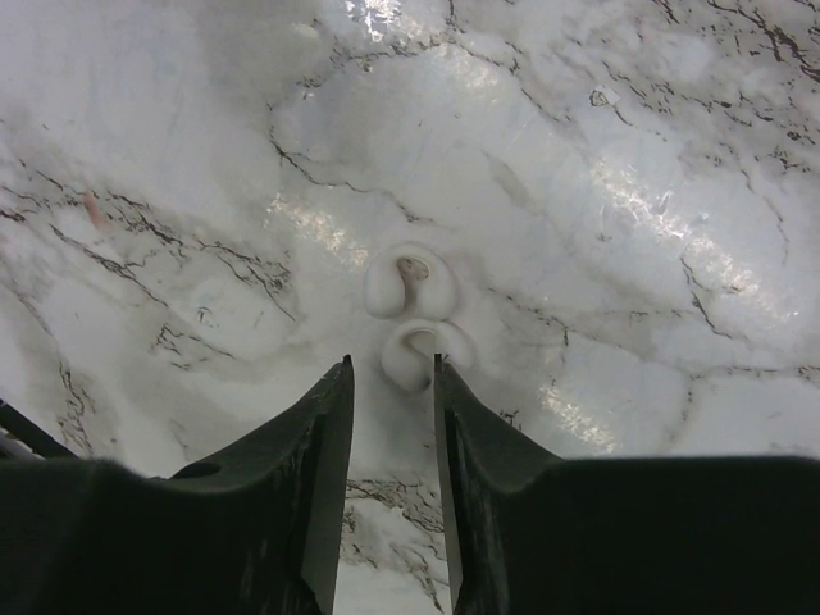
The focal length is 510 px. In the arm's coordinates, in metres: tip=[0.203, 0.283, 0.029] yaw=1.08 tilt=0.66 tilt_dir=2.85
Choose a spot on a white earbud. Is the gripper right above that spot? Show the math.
White earbud: at (437, 295)
Spot straight below the gripper: (401, 359)
Error right in the image ≈ 0.011 m
Error up in the image ≈ 0.022 m
Image right, in the arm's axes = (cos(yaw), sin(yaw)) = (cos(1.08), sin(1.08)) = (0.471, 0.882)
Image up, in the arm's axes = (-sin(yaw), cos(yaw)) = (-0.882, 0.471)
Move = error right * image right + error up * image up = 0.011 * (0.471, 0.882) + 0.022 * (-0.882, 0.471) = (-0.014, 0.020) m
Goal = tip + move = (0.203, 0.283) + (-0.014, 0.020) = (0.189, 0.303) m
Length of the move = sqrt((-0.014)^2 + 0.020^2) = 0.024 m
Lined up (within 0.02 m)? 0.024 >= 0.02, so no
